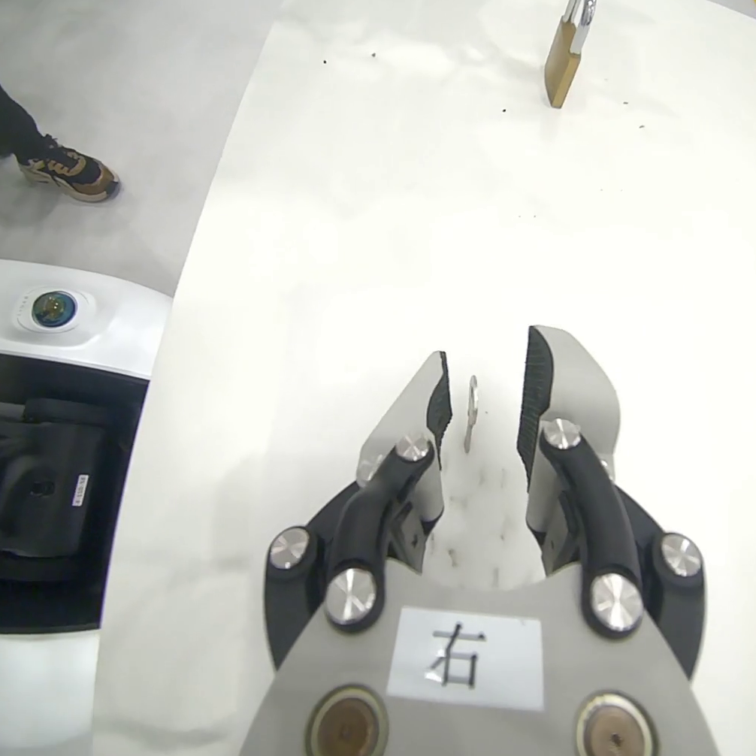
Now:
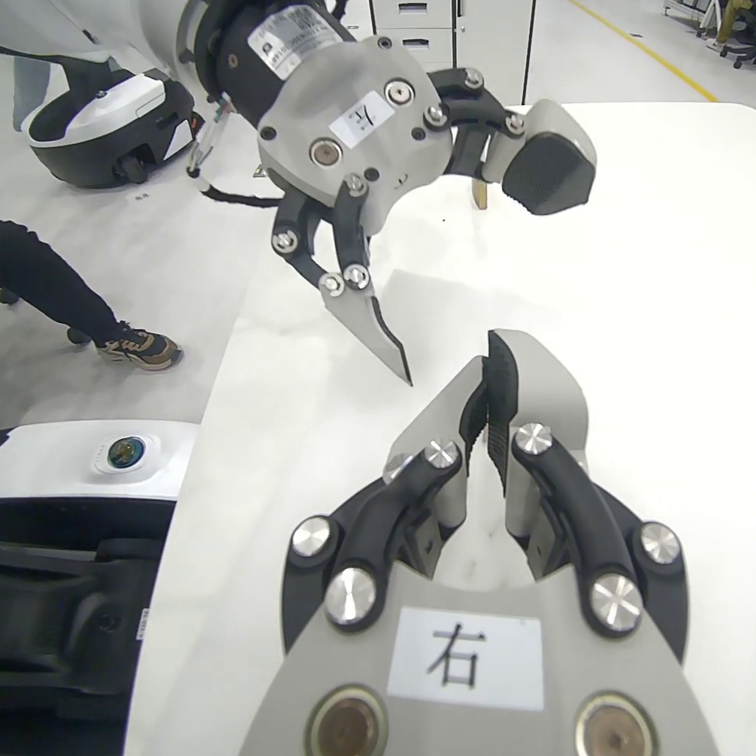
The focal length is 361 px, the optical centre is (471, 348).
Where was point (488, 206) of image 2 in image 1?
[563, 101]
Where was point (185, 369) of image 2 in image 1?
[123, 206]
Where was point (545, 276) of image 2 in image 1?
[622, 226]
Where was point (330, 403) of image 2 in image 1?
[338, 350]
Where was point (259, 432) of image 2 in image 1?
[240, 375]
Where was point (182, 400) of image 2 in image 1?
[118, 244]
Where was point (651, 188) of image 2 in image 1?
[752, 135]
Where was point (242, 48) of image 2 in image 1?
out of view
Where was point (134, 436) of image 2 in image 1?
[63, 291]
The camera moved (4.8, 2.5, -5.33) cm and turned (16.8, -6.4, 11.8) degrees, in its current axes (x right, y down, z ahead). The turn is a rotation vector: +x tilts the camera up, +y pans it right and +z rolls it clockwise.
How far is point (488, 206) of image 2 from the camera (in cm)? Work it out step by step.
Same point in image 1: (563, 101)
Lens distortion: small
Without the rotation = (563, 101) rotated by (-16.8, 6.4, -11.8) degrees = (554, 214)
Parallax in x = 554 - 488 = 66 px
Pixels from centre = 554 - 471 = 83 px
Depth = (focal length · move right - pixels from centre · move ahead) / parallax = (361 · 4.8 - 83 · (-5.33)) / 66 = (1732.8 - (-442.39)) / 66 = 2175.19 / 66 = 33.0 cm
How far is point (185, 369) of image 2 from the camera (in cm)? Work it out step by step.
Same point in image 1: (123, 206)
Lens distortion: too large to triangulate
Estimated depth ≈ 106.4 cm
